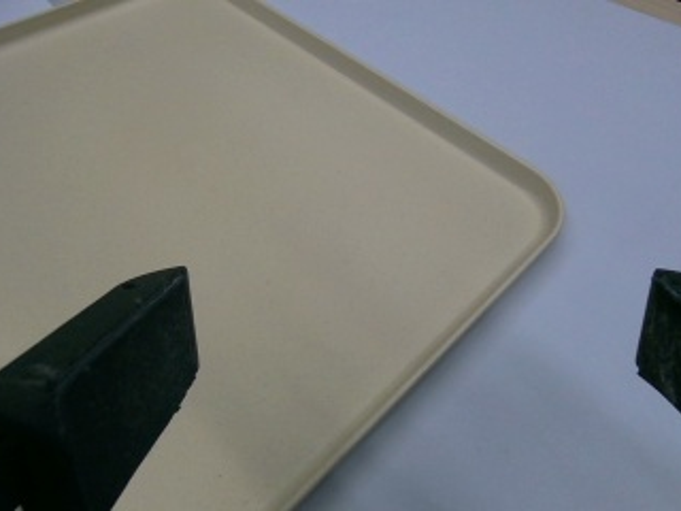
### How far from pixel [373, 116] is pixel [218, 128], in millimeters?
Close to 97 millimeters.

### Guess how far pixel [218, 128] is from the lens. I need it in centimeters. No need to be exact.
It's roughly 29 centimeters from the lens.

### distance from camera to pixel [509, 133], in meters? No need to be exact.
That's 0.28 meters.

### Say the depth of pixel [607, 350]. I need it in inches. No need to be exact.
8 inches or so.

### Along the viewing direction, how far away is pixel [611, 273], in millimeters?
222 millimeters, roughly.

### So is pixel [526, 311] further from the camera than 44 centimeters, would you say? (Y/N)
N

